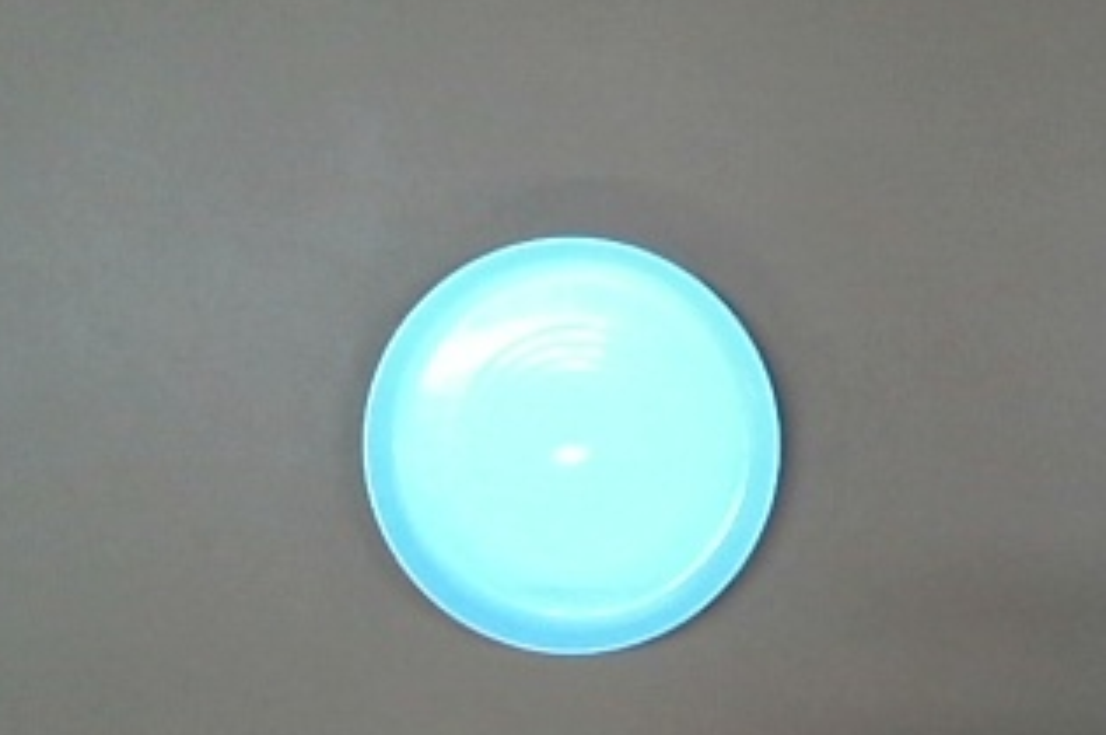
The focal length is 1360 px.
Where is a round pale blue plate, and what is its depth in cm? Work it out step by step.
Pixel: (572, 414)
Opposite edges: (365, 446), (778, 446)
Size in pixels = 778 - 365 = 413 px
Physical size: about 18.4 cm
Distance from the camera = focal length * physical size / size in pixels = 1360 * 18.4 / 413 = 60.6 cm
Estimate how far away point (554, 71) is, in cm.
61.3
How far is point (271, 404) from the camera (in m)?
0.619
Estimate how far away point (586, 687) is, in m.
0.626
